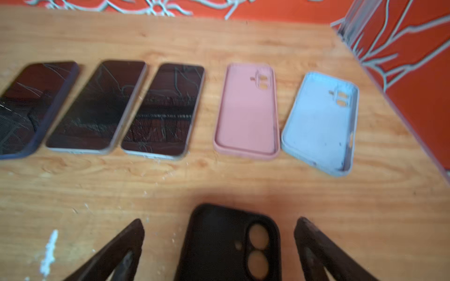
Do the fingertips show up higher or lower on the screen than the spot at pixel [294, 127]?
The fingertips are lower in the camera image.

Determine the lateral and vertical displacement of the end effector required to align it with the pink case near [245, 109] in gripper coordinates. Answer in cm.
Aligning the claw with the pink case near [245, 109] in the gripper frame takes 3.6 cm to the right and 2.4 cm up.

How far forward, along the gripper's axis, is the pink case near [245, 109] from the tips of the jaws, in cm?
Roughly 13.5 cm.

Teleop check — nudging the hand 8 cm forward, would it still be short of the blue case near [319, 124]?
Yes.

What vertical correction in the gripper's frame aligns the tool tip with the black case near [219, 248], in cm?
In the gripper frame, the vertical correction needed to align with the black case near [219, 248] is 4.6 cm down.

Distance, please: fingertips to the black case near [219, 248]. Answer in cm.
Looks like 4.8 cm.

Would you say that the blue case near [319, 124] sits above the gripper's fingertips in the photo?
Yes.

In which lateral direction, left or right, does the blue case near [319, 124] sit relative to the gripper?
Right, as far as I can tell.

